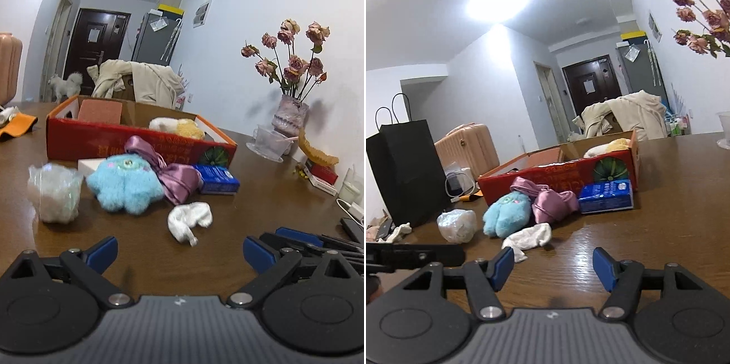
Seen from the camera, the white cloth at (529, 238) lies at a depth of 25.2 centimeters.
Checking the red cardboard box at (552, 179) against the blue tissue pack at (606, 196), the one with less depth is the blue tissue pack.
Of the pair the blue plush at (507, 213) and pixel (417, 83), the one farther out is pixel (417, 83).
As the crow flies, pixel (417, 83) to the black paper bag at (404, 171) is 371.6 centimeters.
When pixel (590, 115) and the black paper bag at (404, 171) are compared by camera distance, the farther is pixel (590, 115).
